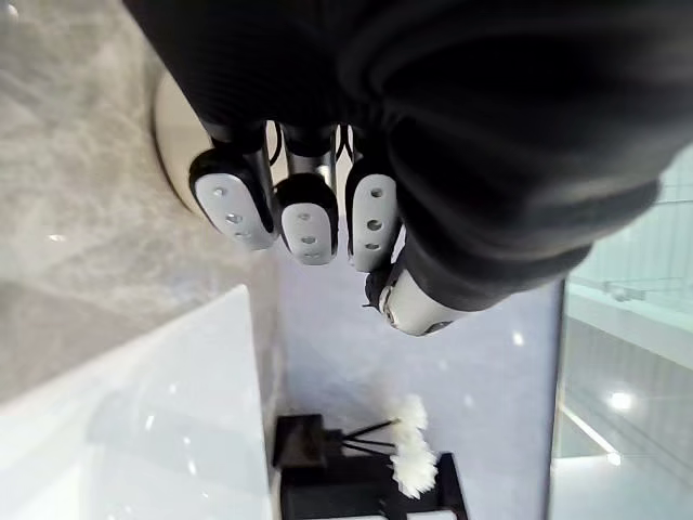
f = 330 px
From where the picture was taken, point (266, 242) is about 0.119 meters away.
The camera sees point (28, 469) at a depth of 0.084 meters.
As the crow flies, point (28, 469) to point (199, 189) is 0.087 meters.
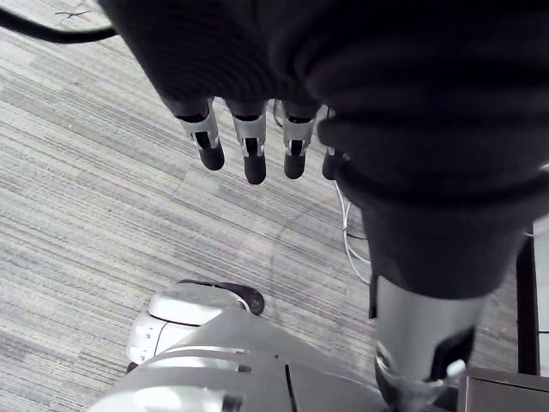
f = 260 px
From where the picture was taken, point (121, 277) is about 0.515 meters away.
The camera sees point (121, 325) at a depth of 0.492 meters.
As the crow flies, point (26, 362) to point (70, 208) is 0.280 meters.
